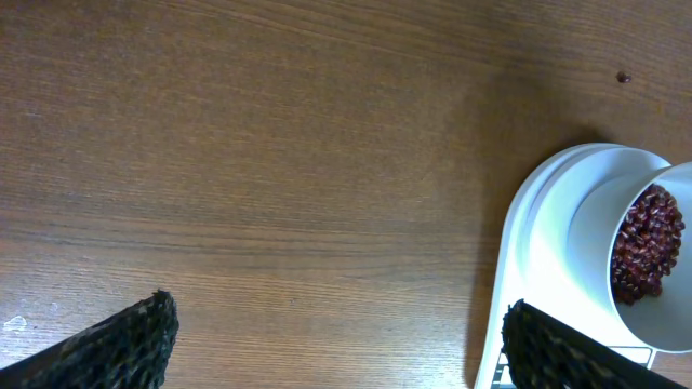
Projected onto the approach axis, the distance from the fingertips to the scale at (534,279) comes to 13.1 centimeters.
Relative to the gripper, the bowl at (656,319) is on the right.
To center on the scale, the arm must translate right.
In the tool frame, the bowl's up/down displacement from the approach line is 11.3 centimeters down.
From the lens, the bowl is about 24.4 centimeters away.
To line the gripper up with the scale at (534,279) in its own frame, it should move 13.7 centimeters right and 9.4 centimeters down.
